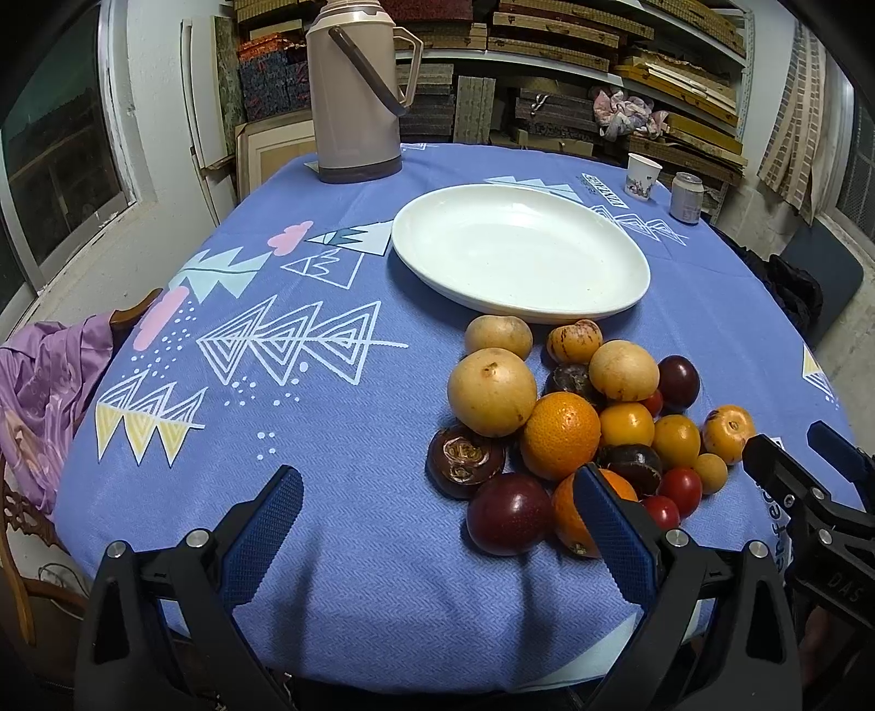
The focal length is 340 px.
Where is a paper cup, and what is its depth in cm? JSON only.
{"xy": [642, 171], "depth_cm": 46.6}
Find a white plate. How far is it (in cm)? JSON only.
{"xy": [508, 250], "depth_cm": 32.9}
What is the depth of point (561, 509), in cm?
13.9
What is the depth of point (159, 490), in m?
0.160
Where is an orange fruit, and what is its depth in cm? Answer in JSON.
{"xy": [563, 430], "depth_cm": 15.7}
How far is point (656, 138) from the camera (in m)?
0.984
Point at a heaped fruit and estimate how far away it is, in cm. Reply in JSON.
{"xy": [490, 388], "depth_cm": 15.8}
